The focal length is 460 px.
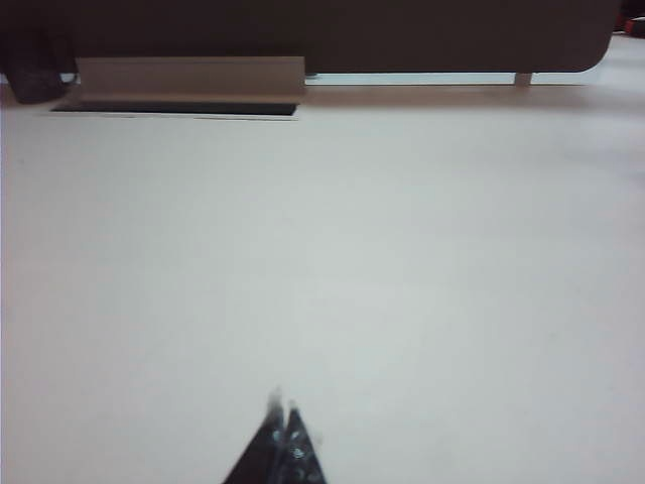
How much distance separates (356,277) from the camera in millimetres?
335

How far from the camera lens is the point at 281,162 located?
1.652 feet

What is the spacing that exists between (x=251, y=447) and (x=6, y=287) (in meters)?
0.24

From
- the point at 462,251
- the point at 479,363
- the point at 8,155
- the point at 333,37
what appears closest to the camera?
the point at 479,363

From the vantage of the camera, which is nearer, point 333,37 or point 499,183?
point 499,183

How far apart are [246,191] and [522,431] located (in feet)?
1.05

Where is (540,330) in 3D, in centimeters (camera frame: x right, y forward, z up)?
(13.2, 28.5, -5.6)

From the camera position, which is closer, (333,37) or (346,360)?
(346,360)

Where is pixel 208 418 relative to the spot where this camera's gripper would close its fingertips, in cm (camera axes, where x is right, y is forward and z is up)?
(-5.4, 14.7, -5.7)

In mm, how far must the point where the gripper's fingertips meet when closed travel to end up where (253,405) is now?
164

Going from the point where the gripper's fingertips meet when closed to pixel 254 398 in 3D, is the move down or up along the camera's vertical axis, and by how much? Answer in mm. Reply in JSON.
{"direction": "down", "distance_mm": 49}

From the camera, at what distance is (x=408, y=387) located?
0.25 meters

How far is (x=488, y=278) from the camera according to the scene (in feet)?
1.08

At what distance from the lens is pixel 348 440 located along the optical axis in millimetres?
229

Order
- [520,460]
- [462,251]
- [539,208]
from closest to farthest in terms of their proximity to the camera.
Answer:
[520,460]
[462,251]
[539,208]

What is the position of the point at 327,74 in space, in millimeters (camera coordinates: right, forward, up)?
(-2, 710, 257)

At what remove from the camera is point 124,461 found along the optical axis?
0.737 ft

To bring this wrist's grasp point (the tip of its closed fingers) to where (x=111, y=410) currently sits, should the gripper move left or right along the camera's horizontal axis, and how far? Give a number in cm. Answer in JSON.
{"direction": "left", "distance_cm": 10.8}

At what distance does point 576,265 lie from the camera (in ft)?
1.10

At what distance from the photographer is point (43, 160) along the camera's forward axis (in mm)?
534

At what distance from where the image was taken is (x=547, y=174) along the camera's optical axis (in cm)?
45.3

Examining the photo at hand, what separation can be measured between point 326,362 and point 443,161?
0.30 m

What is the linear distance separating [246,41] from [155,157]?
0.28 m

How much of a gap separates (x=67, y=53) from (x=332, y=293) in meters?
0.68

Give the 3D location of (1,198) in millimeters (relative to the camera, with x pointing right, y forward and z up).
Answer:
(-329, 463, 43)

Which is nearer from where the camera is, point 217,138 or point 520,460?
point 520,460
